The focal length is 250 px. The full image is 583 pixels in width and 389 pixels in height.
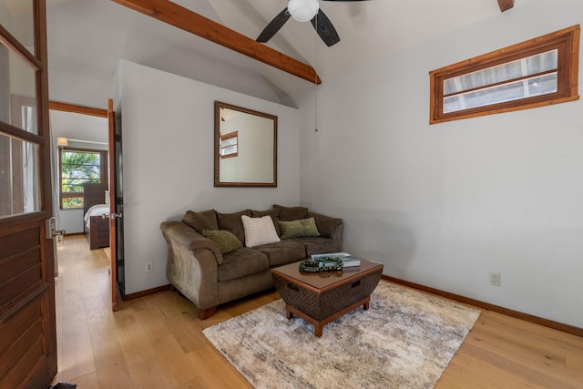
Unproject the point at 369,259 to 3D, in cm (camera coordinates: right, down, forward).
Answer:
(108, 90, 349)

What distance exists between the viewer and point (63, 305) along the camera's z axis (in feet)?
8.29

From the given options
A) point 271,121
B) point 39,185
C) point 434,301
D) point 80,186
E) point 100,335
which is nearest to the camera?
point 39,185

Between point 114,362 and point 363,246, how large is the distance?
292 cm

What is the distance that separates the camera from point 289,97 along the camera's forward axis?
471cm

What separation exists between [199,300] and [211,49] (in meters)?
3.46

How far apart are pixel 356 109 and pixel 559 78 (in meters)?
1.99

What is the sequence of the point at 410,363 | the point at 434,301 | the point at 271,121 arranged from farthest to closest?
the point at 271,121, the point at 434,301, the point at 410,363

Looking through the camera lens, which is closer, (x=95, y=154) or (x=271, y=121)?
(x=271, y=121)

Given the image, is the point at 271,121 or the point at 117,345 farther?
the point at 271,121

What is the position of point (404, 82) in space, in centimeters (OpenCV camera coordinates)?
(137, -137, 307)

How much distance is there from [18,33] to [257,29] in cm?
295

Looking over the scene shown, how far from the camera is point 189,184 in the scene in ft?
10.3

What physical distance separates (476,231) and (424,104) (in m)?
1.51

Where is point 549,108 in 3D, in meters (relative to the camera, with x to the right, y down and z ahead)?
(2.22, -0.74, 2.16)

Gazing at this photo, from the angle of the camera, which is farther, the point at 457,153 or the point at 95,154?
the point at 95,154

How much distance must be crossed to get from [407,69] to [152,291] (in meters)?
3.95

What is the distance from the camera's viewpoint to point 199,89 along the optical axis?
3.21m

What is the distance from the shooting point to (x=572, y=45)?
6.72ft

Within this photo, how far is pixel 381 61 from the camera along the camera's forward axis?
10.8ft

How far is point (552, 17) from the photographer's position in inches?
83.8

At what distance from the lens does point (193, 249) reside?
221cm

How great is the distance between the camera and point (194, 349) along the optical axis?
6.10 ft
